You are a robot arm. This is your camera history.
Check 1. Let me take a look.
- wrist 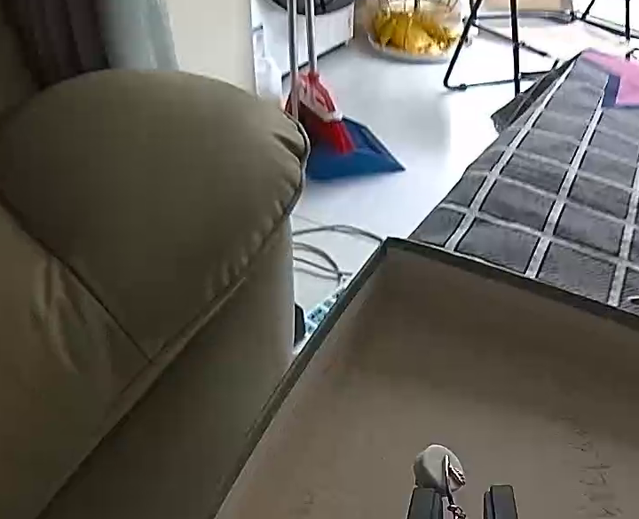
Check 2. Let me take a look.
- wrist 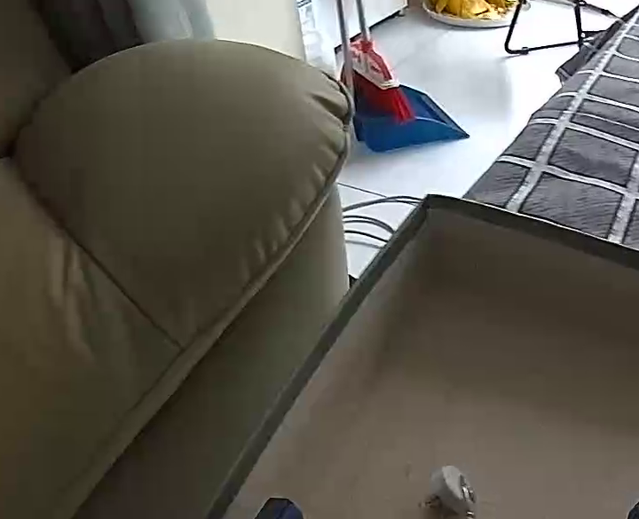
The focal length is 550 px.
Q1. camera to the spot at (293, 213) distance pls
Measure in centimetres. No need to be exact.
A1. 41 cm.

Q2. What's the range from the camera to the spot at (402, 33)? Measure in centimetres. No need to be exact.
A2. 173 cm.

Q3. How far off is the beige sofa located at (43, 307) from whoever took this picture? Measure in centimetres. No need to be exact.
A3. 36 cm.

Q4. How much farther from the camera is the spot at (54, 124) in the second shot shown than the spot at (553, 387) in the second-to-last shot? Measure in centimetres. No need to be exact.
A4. 37 cm.

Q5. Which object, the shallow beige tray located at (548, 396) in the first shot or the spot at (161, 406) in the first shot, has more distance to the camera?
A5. The spot at (161, 406) in the first shot.

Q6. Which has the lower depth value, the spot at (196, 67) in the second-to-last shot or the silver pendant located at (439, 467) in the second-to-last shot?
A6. The silver pendant located at (439, 467) in the second-to-last shot.

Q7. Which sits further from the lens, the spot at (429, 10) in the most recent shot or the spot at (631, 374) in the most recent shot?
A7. The spot at (429, 10) in the most recent shot.

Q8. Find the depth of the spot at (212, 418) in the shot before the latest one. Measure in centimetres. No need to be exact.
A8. 53 cm.

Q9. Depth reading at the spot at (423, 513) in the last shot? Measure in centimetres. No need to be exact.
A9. 13 cm.

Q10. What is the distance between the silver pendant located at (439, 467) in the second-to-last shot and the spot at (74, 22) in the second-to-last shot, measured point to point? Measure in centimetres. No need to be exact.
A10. 84 cm.

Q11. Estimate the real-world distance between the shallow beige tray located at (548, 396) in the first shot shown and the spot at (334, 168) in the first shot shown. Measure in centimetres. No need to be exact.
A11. 113 cm.

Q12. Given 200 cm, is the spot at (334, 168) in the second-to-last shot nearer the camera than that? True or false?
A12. True.

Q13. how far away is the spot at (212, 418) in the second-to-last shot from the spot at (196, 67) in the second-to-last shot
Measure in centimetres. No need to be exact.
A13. 69 cm.

